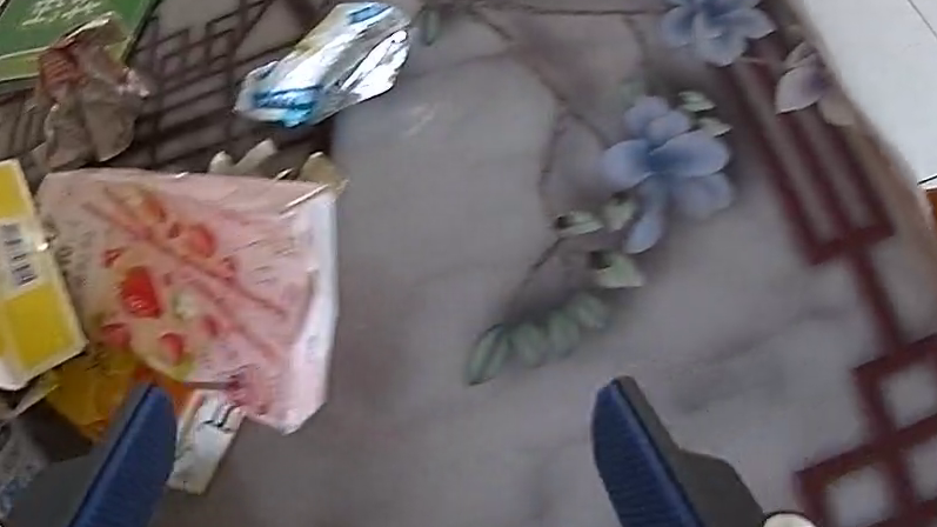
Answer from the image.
If the silver-blue wrapper @ (327, 66) is to end up where the crumpled foil is now, must it go right or left in the camera view? -> Left.
Suppose a laser rangefinder on the camera measures both. Which reflection returns sooner, the pink wrapper @ (215, 278) or the crumpled foil? -> The pink wrapper.
If the pink wrapper @ (215, 278) were slid straight up to the top edge of the photo, would it still be in the right half? -> No.
If the image were rotated 90 degrees counterclockwise, would the crumpled foil be below or above the silver-blue wrapper @ (327, 66)? -> Below.
If you scatter-plot the objects' pixel coordinates on matplotlib's default y-up axes without inverting them, which of the pink wrapper @ (215, 278) or the crumpled foil is plotted lower? -> The crumpled foil.
